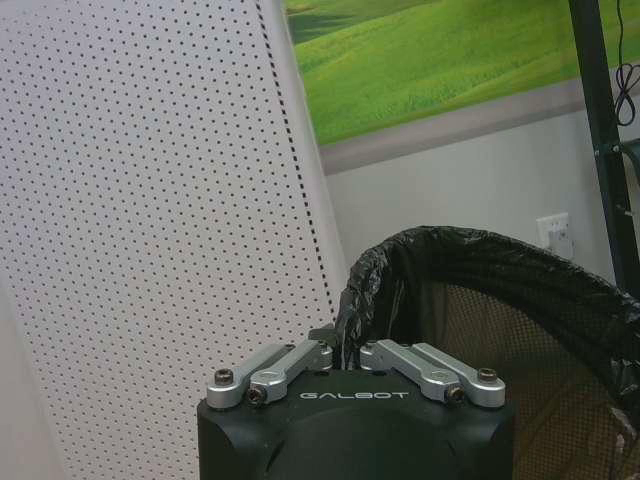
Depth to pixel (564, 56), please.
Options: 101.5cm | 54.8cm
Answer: 101.5cm
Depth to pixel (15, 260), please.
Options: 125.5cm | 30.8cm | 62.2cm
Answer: 62.2cm
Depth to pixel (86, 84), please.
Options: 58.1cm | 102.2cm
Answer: 58.1cm
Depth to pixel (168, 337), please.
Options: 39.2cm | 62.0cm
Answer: 62.0cm
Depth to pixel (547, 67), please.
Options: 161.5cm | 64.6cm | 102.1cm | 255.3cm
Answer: 102.1cm
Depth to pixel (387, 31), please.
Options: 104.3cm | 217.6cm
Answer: 104.3cm
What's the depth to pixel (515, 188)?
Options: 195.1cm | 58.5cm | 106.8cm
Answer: 106.8cm
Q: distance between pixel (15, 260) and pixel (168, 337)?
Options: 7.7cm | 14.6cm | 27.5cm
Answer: 27.5cm
